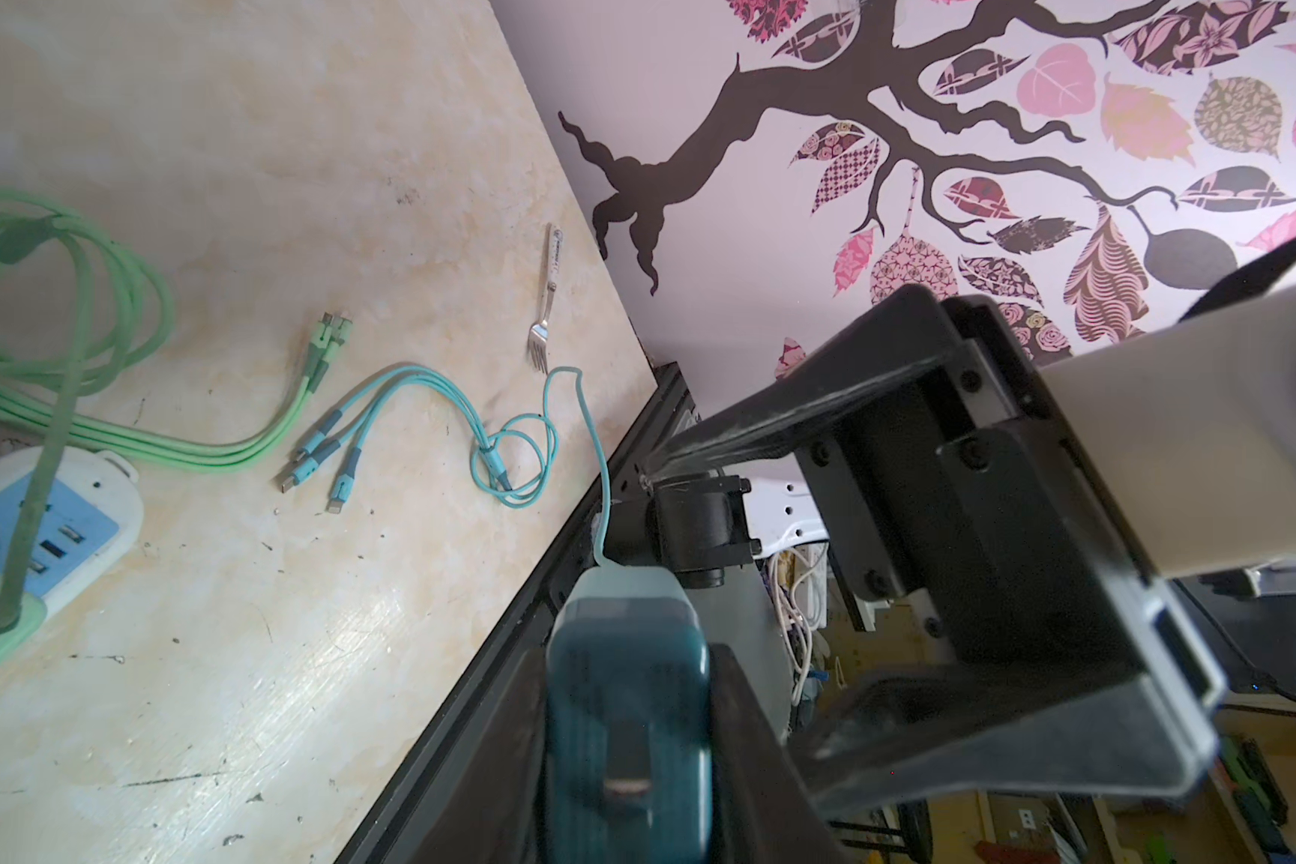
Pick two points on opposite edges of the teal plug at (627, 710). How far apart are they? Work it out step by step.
Physical span ≈ 2.6 cm
Opposite edges: (546, 710), (708, 710)
Apparent span = 708 − 546 = 162 px
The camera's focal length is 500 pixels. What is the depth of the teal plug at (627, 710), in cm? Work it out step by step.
Distance = focal length × physical span / apparent span = 500 × 2.6 / 162 = 8.0 cm
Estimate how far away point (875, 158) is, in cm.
55.6
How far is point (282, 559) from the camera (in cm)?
27.1
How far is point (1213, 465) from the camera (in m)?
0.109
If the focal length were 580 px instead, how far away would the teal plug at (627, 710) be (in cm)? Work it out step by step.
Distance = focal length × physical span / apparent span = 580 × 2.6 / 162 = 9.3 cm
